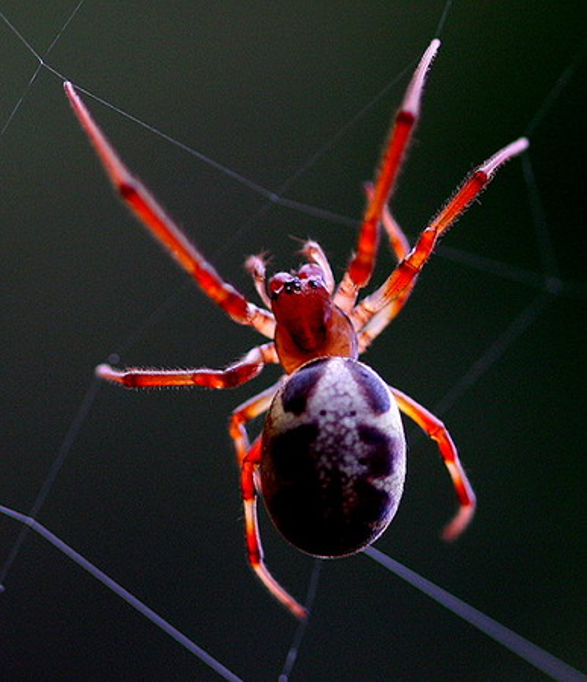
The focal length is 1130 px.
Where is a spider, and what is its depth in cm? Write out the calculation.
Pixel: (319, 362)
Edge pixels: (305, 613), (428, 49)
Size in pixels = sqrt((428 - 305)^2 + (613 - 49)^2) = 577 px
Real size: about 1.8 cm
Distance = focal length * real size / size in pixels = 1130 * 1.8 / 577 = 3.5 cm
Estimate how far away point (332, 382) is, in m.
0.034
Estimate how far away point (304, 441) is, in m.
0.033
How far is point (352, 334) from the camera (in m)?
0.040
